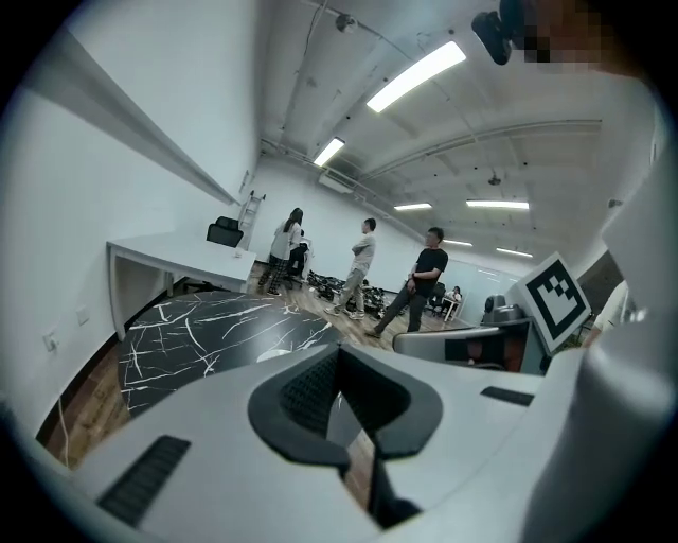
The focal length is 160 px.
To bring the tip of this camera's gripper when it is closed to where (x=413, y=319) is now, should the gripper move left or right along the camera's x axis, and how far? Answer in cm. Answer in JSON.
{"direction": "right", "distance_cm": 106.3}

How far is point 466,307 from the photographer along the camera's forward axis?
4480 millimetres

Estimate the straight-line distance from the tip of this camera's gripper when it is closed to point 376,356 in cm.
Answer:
3.1

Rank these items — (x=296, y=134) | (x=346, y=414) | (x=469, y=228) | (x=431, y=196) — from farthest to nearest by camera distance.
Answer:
1. (x=469, y=228)
2. (x=431, y=196)
3. (x=296, y=134)
4. (x=346, y=414)

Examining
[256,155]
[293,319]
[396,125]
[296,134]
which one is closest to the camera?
[293,319]

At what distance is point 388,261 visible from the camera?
5.504 m

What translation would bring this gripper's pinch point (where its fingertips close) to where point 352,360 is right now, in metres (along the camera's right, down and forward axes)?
(0.001, 0.004, -0.020)

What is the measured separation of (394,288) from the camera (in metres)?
5.725

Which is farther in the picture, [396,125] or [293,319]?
[396,125]

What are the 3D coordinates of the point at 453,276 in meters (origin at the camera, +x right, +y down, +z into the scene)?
(4.227, 0.359, 5.079)

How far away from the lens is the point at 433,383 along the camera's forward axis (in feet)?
0.169

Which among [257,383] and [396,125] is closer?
[257,383]

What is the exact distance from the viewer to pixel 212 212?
215.3 centimetres

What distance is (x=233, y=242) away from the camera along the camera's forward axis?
1999mm

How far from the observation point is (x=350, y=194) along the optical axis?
4.798 meters

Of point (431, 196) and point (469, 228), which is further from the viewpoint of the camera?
point (469, 228)

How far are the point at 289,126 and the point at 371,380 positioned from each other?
13.150 feet

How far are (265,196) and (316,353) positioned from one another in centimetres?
465.5

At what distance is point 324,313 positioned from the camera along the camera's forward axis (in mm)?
2635

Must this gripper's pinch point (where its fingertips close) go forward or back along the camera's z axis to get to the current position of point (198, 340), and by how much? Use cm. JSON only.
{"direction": "forward", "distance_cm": 23.7}

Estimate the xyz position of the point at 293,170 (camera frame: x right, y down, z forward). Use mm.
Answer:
(-1256, -2726, 4019)

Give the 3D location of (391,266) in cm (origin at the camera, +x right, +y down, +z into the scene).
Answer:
(190.9, 0.8, 556.5)

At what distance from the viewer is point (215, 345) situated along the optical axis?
0.367 m

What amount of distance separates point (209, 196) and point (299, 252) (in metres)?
1.812

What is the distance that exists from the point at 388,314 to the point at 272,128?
411.7cm

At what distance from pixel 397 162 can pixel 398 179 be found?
925 millimetres

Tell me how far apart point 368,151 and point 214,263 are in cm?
363.5
